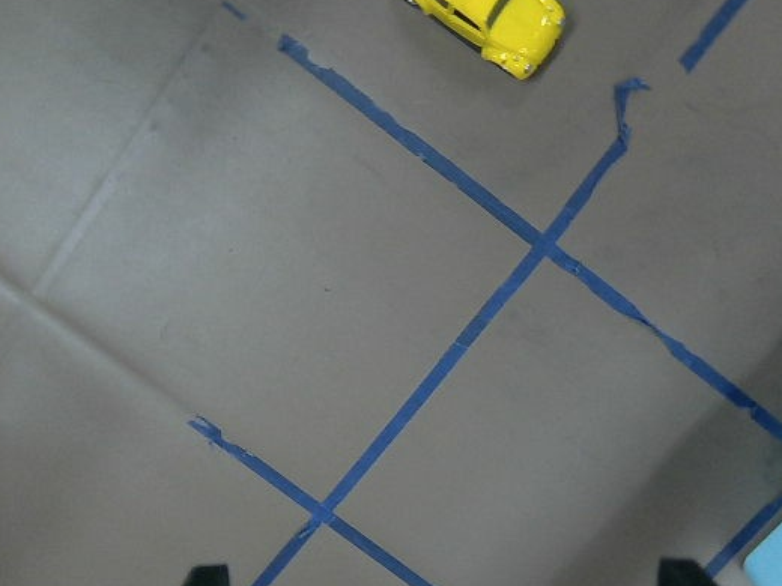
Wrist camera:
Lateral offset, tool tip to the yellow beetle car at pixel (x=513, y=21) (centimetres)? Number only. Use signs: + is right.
5.9
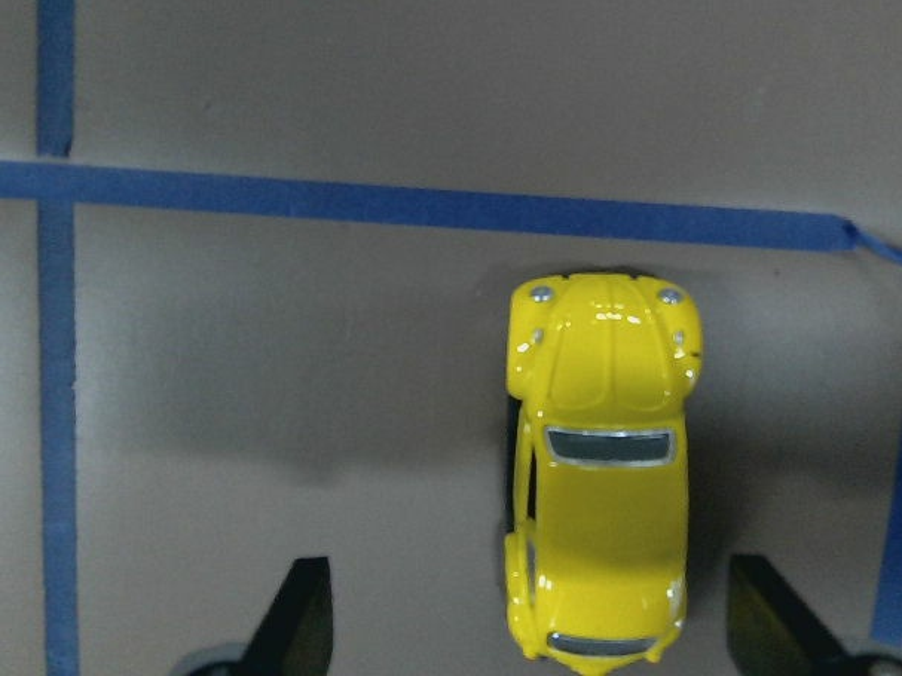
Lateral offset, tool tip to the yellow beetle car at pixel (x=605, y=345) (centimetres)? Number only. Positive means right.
1.8
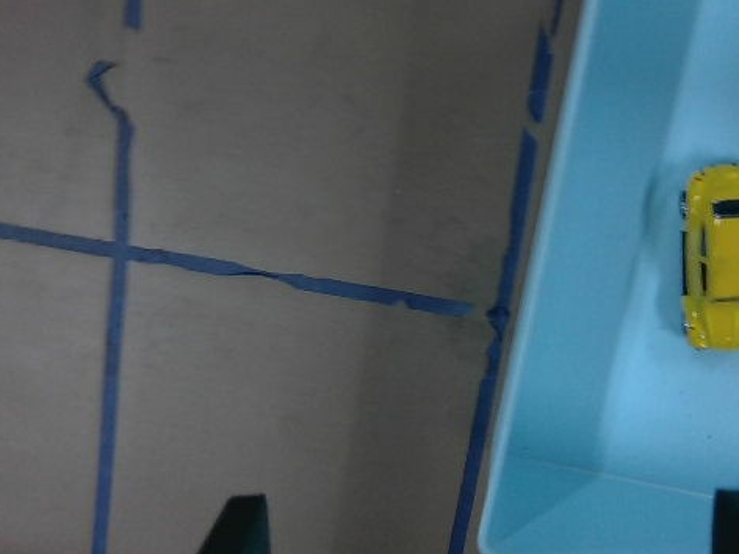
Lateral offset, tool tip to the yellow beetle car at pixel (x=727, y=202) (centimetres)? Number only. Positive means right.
14.3
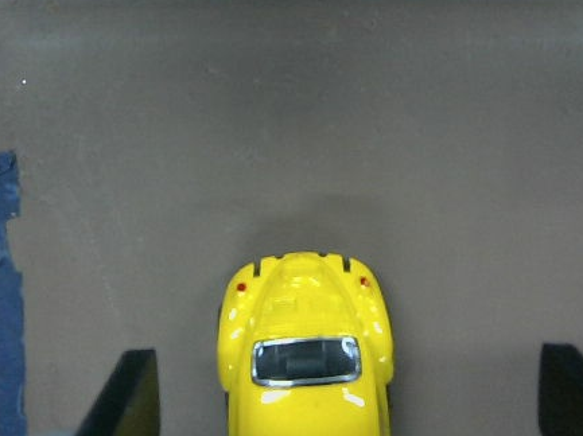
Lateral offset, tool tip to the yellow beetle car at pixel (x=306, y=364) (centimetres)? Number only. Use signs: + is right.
-1.0
